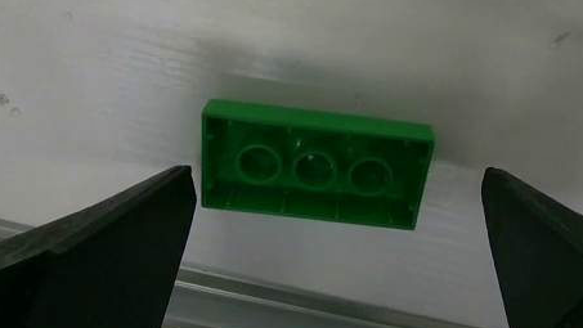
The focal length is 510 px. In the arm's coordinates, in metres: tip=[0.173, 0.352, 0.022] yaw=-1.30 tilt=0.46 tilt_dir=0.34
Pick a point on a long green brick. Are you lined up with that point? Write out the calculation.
Long green brick: at (317, 167)
Going straight down, the gripper lands at: (336, 180)
Offset right in the picture ≈ -0.005 m
Offset up in the picture ≈ 0.004 m
Picture right, in the arm's axes = (cos(yaw), sin(yaw)) = (cos(-1.30), sin(-1.30)) = (0.267, -0.964)
Picture up, in the arm's axes = (-sin(yaw), cos(yaw)) = (0.964, 0.267)
Move = offset right × picture right + offset up × picture up = -0.005 × (0.267, -0.964) + 0.004 × (0.964, 0.267) = (0.003, 0.006) m
New position = tip + move = (0.173, 0.352) + (0.003, 0.006) = (0.176, 0.358) m
Distance to move = √(0.003² + 0.006²) = 0.007 m
Lined up (within 0.02 m)? 0.007 < 0.02, so yes
